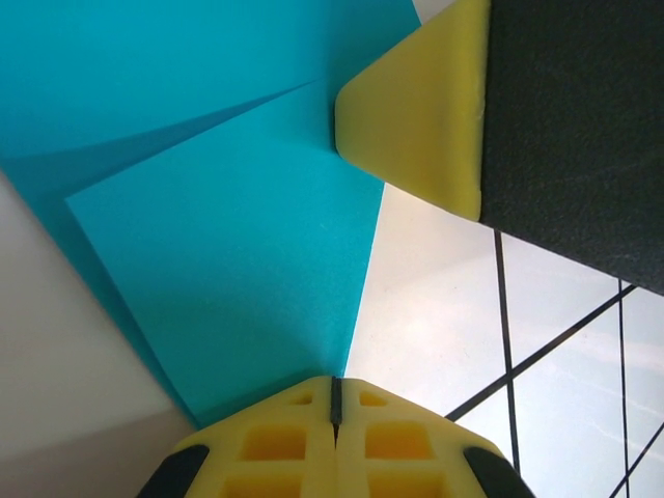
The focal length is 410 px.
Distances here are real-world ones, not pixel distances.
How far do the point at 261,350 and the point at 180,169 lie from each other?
0.040 m

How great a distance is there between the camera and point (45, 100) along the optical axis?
6.2 cm

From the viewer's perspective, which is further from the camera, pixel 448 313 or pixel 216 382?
pixel 448 313

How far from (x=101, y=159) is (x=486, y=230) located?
10.8 centimetres

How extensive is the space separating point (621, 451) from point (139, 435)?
0.241 m

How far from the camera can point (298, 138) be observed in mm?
88

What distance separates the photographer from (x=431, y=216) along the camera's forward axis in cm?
11.4

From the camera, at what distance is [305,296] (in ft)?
0.301

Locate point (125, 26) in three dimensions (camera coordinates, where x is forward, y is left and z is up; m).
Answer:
(0.068, 0.034, 0.037)

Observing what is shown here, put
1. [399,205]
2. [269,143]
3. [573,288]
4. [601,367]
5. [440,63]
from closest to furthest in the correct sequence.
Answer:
[440,63], [269,143], [399,205], [573,288], [601,367]

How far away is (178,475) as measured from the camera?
57mm

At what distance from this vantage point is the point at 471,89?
0.201 ft

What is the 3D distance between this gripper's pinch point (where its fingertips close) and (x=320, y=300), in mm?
23

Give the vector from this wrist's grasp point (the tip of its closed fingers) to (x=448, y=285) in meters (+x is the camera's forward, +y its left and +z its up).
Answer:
(0.027, -0.033, 0.024)

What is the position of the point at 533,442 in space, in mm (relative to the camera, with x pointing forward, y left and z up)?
(155, -78, -73)

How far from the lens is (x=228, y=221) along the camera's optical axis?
8.0cm

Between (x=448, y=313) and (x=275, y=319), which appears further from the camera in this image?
(x=448, y=313)

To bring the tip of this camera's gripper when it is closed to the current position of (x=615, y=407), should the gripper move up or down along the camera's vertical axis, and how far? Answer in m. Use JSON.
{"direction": "down", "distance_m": 0.043}

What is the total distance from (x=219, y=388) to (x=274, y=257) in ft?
0.093

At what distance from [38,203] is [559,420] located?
190mm

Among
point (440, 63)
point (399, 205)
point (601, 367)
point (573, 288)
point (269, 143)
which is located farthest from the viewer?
point (601, 367)

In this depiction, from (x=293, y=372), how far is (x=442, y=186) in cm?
5.2

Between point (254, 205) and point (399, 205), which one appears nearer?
point (254, 205)

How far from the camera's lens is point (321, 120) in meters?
0.092

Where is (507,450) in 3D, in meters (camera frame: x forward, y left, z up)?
(0.145, -0.063, -0.071)

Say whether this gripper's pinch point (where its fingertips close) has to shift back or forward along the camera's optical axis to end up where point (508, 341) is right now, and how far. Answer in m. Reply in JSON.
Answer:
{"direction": "forward", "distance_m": 0.048}

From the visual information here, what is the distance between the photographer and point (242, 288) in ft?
0.272
